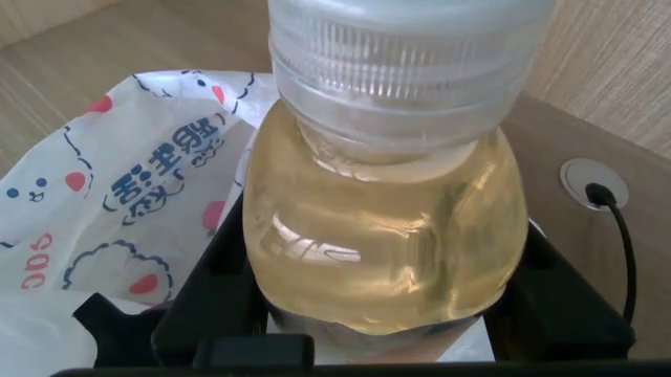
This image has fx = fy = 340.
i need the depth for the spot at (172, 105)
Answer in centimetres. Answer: 25.9 cm
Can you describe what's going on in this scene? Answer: A clear bottle of pale yellow liquid with a translucent white cap is held up close to the camera, with black gripper parts around its lower end. Behind it is a wood-look surface with a white plastic bag printed with cartoon faces and blue characters on the left. On the right, a black cable runs from a round white fitting.
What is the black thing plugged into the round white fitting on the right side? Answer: A black cable.
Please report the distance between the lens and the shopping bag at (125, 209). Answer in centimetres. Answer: 24.7 cm
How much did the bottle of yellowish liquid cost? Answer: Can't tell from the photo.
